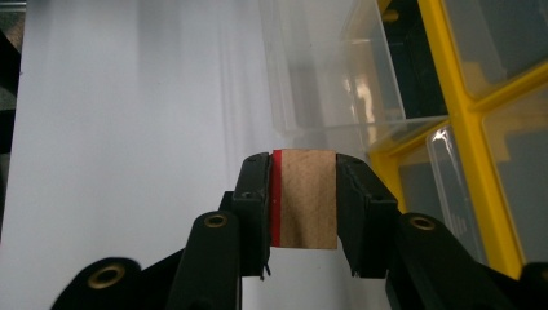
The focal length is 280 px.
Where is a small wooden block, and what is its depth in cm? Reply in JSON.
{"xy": [303, 182], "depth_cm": 8.2}
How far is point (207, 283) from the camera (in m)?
0.048
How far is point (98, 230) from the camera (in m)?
0.237
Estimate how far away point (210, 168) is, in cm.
25.7
